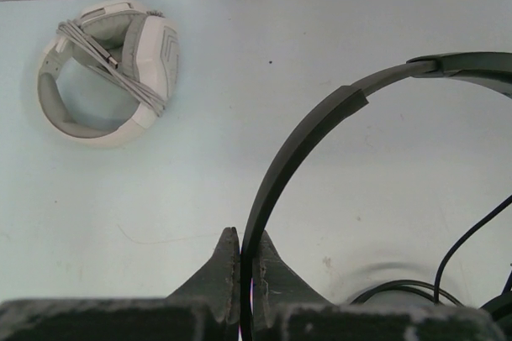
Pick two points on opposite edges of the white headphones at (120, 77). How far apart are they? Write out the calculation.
Physical span ≈ 17.5 cm
Opposite edges: (49, 42), (165, 100)
Span in pixels = √((165 − 49)² + (100 − 42)²) = 130 px
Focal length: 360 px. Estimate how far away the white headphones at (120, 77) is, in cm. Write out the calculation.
Depth = focal length × physical span ÷ span in pixels = 360 × 17.5 ÷ 130 = 48.5 cm
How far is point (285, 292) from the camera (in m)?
0.083
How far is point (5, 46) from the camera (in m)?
0.550
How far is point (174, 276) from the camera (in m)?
0.455
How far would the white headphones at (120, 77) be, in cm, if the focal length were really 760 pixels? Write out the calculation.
Depth = focal length × physical span ÷ span in pixels = 760 × 17.5 ÷ 130 = 102.3 cm
